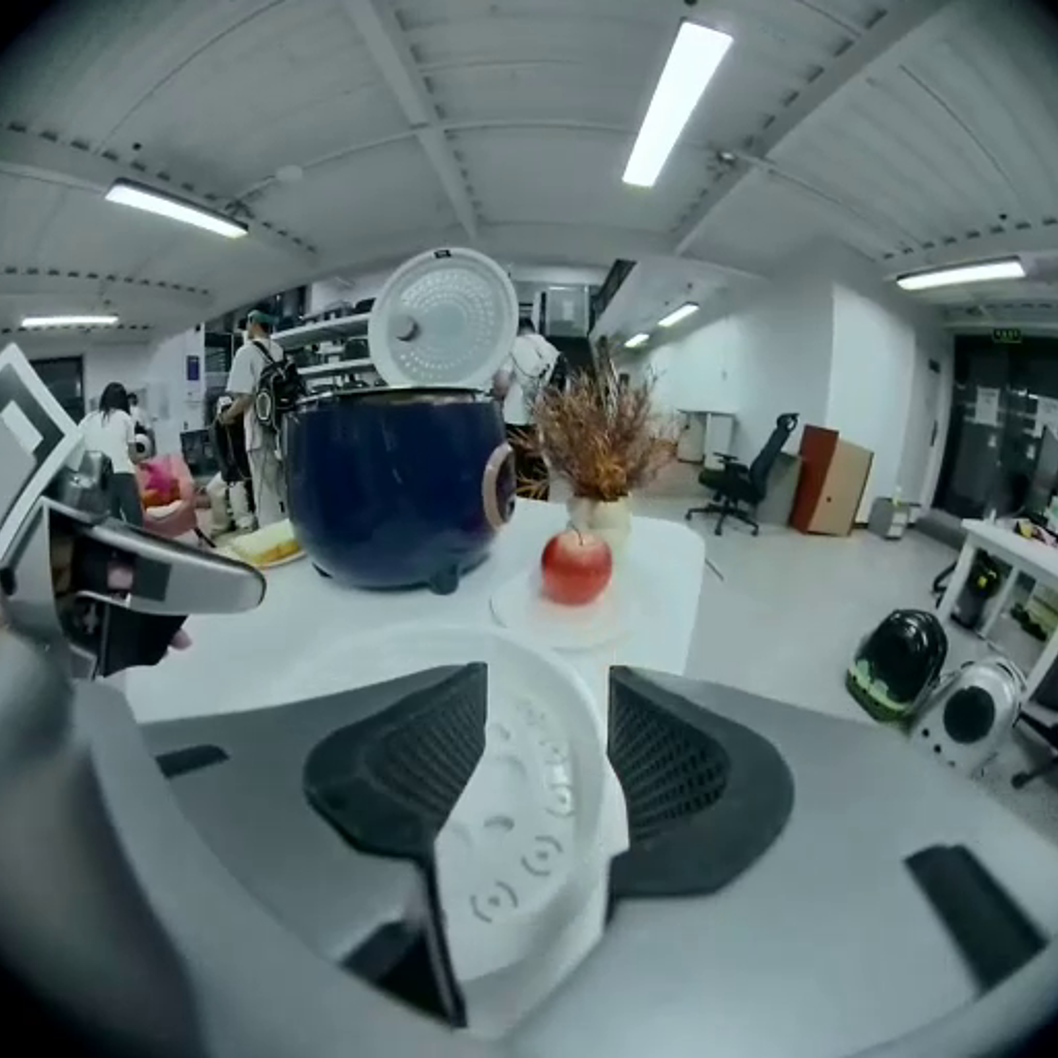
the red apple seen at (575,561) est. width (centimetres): 7.0
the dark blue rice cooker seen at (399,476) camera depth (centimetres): 27.2
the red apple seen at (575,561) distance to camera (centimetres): 30.7
